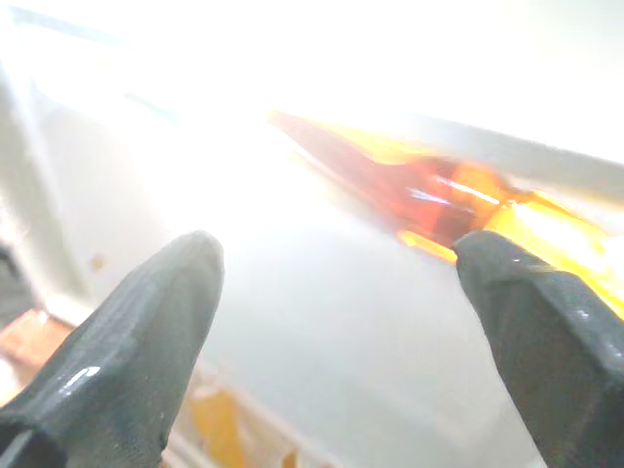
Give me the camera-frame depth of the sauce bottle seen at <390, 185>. 14.9 centimeters
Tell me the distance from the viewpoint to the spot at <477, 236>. 10.1 centimeters
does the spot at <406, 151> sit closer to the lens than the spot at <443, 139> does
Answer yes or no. no
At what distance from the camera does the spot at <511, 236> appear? 12.2 centimeters
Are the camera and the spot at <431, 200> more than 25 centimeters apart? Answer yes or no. no
